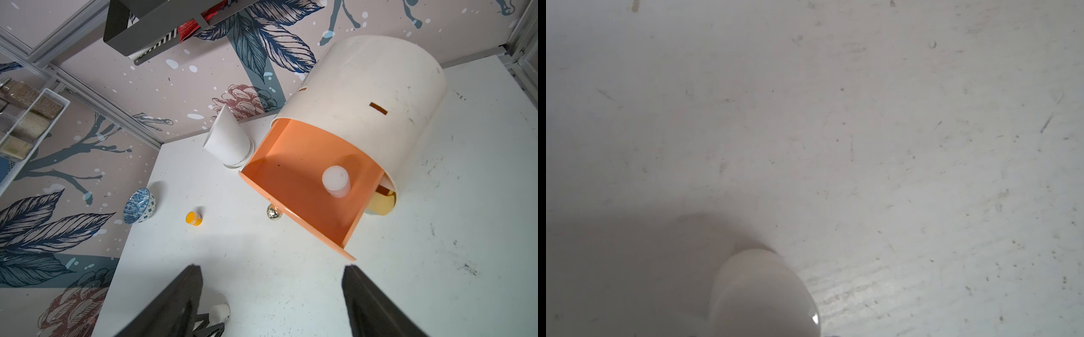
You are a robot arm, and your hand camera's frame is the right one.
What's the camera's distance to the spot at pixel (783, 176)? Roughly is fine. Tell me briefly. Depth: 116 millimetres.
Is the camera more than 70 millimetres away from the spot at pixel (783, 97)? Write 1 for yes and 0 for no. 1
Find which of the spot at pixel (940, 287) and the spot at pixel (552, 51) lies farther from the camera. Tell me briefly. Looks like the spot at pixel (940, 287).
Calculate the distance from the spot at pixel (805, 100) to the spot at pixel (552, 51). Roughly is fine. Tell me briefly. ~96 millimetres
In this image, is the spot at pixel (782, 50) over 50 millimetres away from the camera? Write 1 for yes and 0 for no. 1
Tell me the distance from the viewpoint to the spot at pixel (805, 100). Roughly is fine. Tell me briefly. Close to 121 millimetres.
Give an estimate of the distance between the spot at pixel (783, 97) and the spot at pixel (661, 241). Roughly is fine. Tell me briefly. 71 millimetres
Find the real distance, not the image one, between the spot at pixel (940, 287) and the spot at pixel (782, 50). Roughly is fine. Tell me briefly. 117 millimetres
